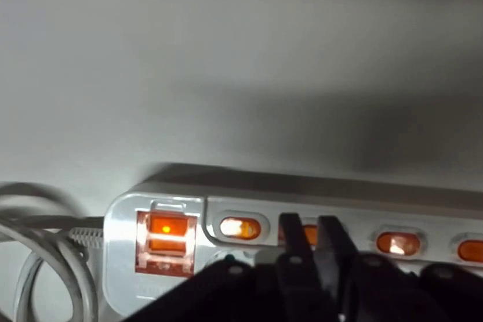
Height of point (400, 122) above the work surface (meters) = 0.00
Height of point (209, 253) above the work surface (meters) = 0.03
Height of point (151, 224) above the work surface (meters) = 0.03
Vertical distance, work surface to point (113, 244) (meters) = 0.03
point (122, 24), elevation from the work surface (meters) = 0.00
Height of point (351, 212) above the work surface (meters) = 0.03
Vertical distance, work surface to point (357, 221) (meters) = 0.03
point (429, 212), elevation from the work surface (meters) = 0.03
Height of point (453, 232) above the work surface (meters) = 0.03
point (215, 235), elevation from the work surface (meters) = 0.03
